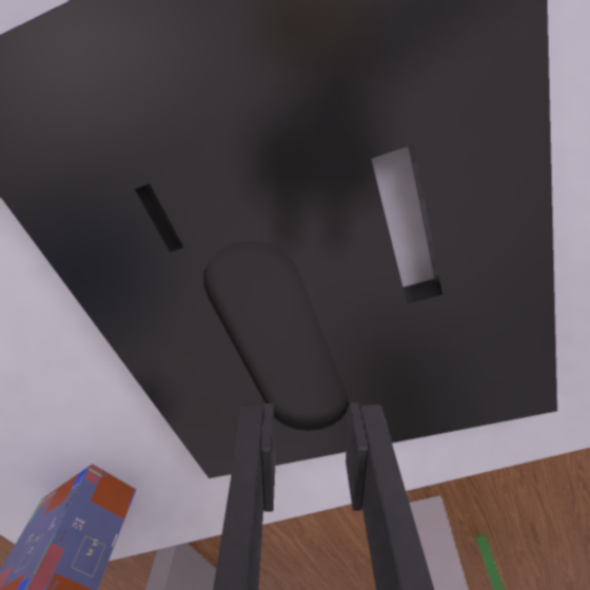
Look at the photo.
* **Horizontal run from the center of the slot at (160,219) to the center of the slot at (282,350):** 7.5 centimetres
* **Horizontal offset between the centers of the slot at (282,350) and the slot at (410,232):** 7.4 centimetres
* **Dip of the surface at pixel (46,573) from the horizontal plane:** 90°
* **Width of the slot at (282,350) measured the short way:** 4.0 centimetres
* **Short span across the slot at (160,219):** 0.6 centimetres
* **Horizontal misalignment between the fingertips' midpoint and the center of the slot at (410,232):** 4.6 centimetres
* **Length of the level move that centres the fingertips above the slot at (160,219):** 6.5 centimetres
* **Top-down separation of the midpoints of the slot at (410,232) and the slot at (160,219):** 9.2 centimetres
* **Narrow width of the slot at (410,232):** 1.4 centimetres
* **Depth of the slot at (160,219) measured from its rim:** 0.6 centimetres
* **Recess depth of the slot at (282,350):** 0.4 centimetres
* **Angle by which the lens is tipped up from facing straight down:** 32°
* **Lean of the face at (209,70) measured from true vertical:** 90°
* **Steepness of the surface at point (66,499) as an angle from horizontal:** 89°
